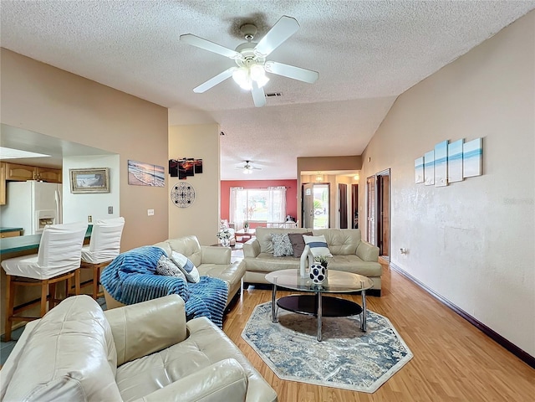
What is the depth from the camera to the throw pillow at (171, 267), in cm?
241.4
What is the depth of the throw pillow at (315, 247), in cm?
329.5
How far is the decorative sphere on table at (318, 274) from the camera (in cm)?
264.5
